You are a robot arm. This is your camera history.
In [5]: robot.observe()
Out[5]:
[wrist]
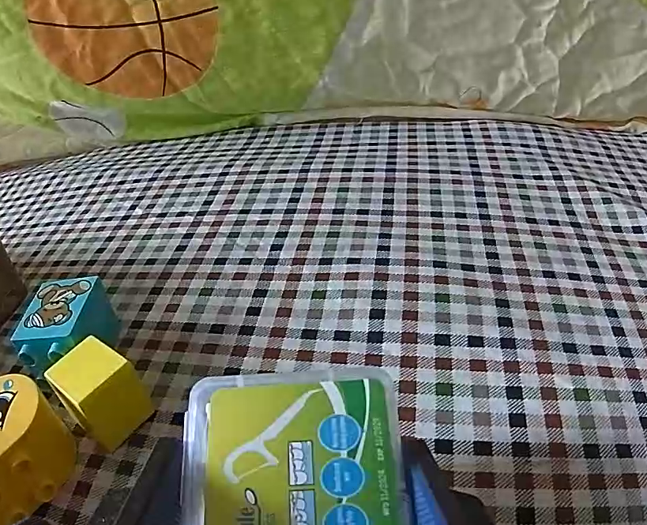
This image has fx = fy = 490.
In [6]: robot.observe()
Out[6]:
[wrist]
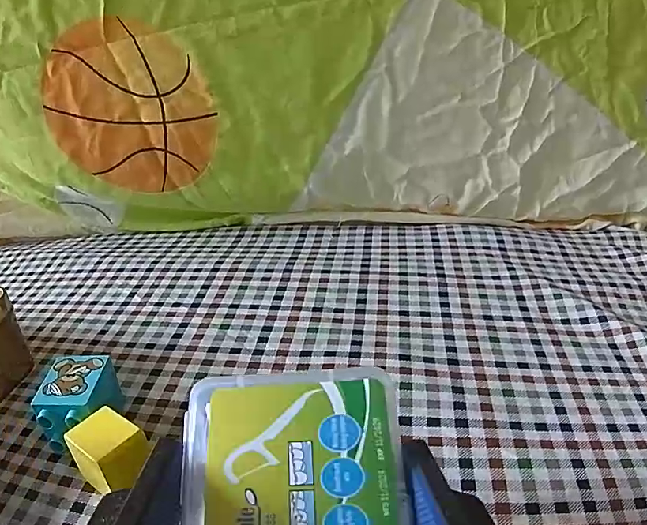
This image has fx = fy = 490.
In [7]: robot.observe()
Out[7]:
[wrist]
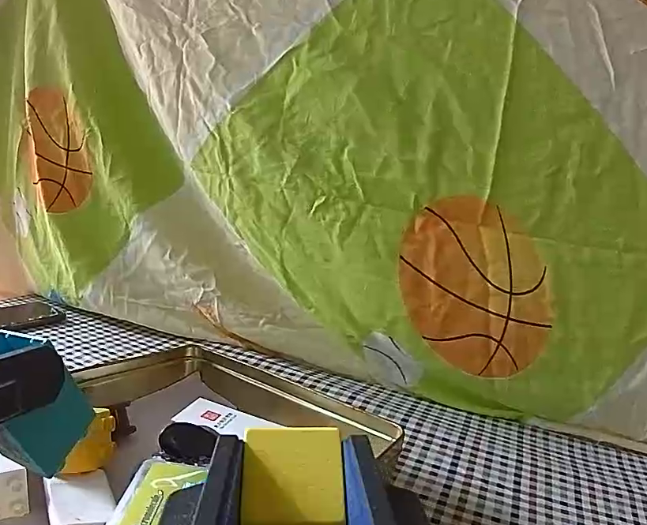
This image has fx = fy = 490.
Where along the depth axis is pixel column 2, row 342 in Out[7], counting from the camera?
14.0 cm
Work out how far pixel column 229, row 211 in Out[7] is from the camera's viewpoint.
50.5 cm
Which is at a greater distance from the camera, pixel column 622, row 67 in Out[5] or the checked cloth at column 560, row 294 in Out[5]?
pixel column 622, row 67 in Out[5]
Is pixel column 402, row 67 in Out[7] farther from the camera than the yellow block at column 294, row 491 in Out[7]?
yes
